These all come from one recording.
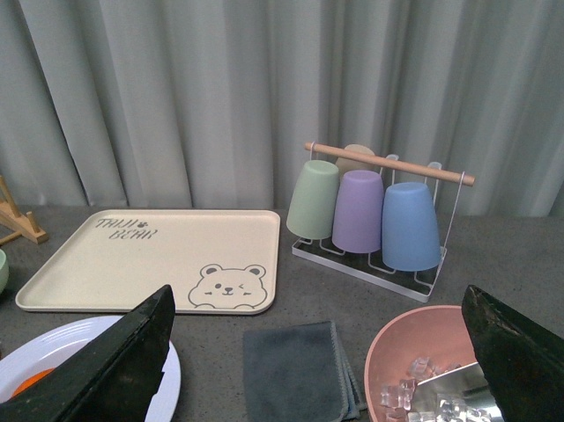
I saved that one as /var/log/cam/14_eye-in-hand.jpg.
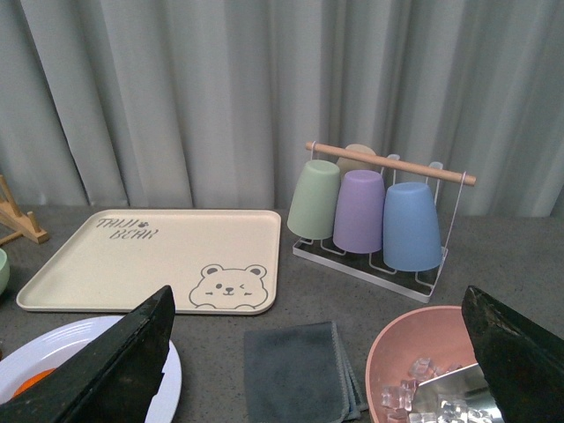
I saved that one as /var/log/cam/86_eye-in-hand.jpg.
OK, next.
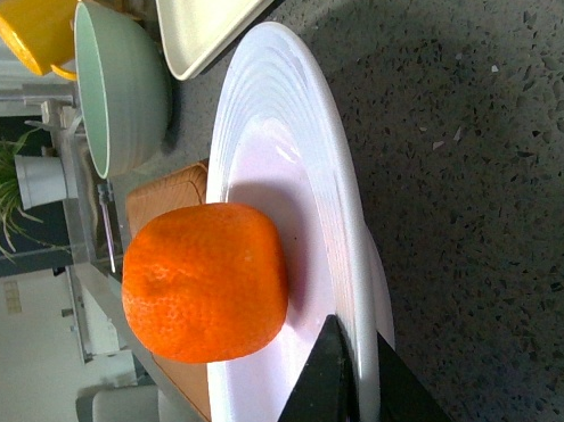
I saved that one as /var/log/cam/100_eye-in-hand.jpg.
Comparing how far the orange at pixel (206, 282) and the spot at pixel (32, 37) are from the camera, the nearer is the orange at pixel (206, 282).
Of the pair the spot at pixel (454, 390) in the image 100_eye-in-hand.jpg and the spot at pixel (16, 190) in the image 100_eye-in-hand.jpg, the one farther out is the spot at pixel (16, 190) in the image 100_eye-in-hand.jpg.
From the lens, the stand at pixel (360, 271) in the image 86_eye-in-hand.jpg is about 55cm away.
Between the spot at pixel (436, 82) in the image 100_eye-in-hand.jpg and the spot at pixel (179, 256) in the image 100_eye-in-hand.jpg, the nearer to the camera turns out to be the spot at pixel (436, 82) in the image 100_eye-in-hand.jpg.
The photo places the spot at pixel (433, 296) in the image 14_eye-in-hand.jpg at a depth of 52cm.
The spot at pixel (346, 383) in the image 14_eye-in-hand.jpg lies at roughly 38cm from the camera.
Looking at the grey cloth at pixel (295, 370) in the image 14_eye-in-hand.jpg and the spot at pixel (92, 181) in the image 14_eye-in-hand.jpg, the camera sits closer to the grey cloth at pixel (295, 370) in the image 14_eye-in-hand.jpg.
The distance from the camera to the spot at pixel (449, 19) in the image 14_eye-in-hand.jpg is 56cm.
